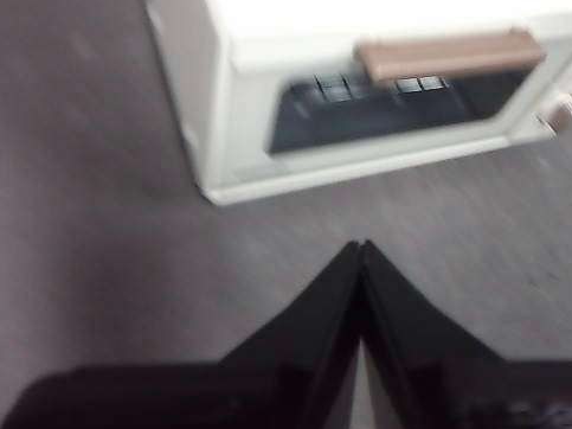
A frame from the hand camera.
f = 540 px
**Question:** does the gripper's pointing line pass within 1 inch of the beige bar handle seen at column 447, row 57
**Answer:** No.

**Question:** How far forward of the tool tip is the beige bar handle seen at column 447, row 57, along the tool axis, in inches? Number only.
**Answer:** 9.3

